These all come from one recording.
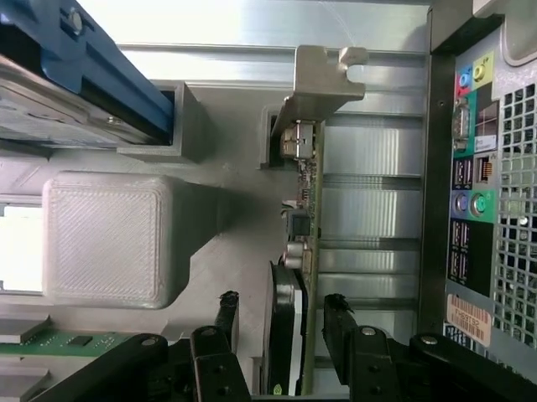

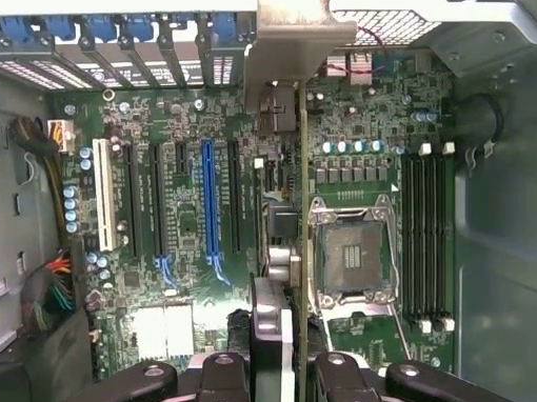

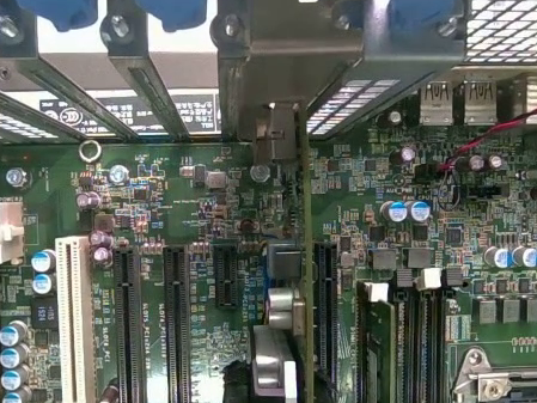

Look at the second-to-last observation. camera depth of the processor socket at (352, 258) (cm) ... 35
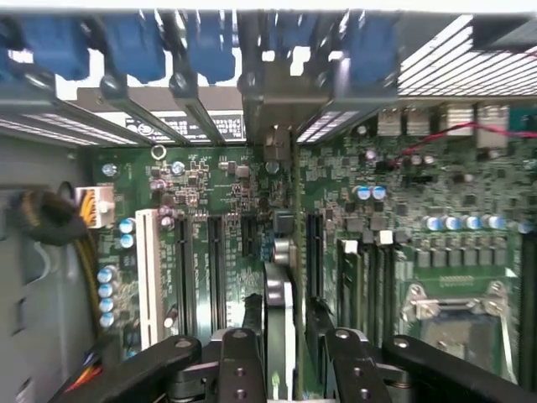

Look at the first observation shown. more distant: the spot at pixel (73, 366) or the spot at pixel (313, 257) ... spot at pixel (73, 366)
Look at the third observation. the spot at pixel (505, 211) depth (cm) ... 21
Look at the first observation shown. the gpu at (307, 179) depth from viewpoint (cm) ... 14
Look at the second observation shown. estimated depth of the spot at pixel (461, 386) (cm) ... 9
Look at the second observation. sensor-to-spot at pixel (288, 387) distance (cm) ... 12
